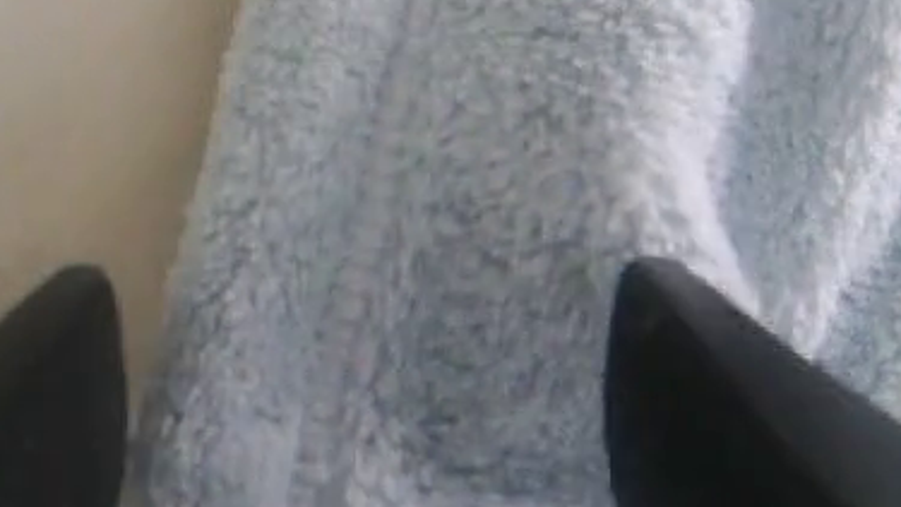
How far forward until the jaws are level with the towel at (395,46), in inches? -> 1.3 inches.
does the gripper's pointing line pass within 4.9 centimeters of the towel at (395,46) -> Yes.
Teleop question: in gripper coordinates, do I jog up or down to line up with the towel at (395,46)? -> Up.
